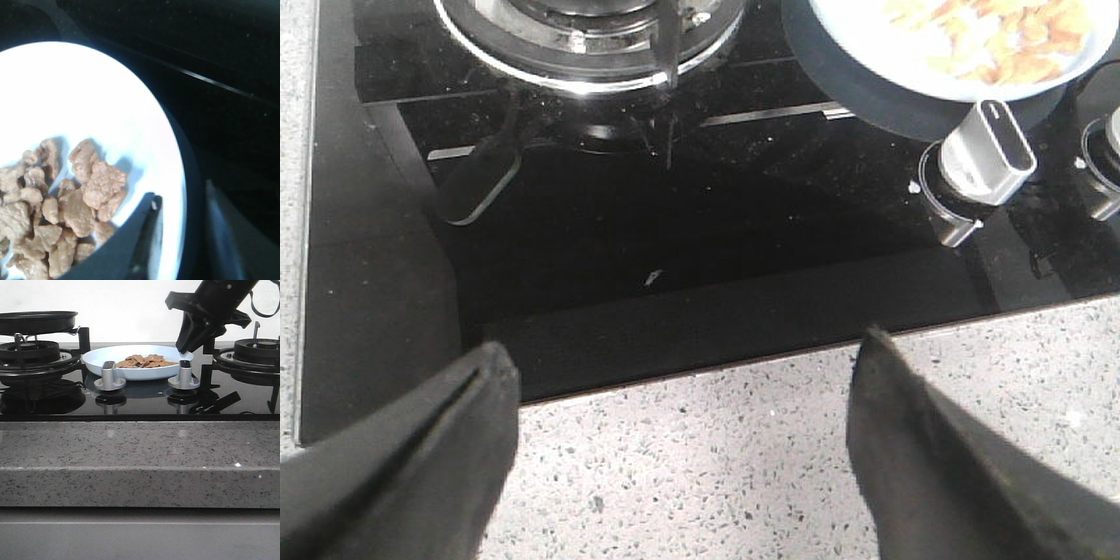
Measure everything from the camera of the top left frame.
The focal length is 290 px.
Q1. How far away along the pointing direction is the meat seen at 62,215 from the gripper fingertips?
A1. ~3.1 cm

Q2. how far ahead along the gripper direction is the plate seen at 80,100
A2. ~7.5 cm

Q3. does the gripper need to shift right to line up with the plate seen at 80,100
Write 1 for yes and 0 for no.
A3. 0

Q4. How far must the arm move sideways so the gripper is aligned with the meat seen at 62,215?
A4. 6.4 cm to the left

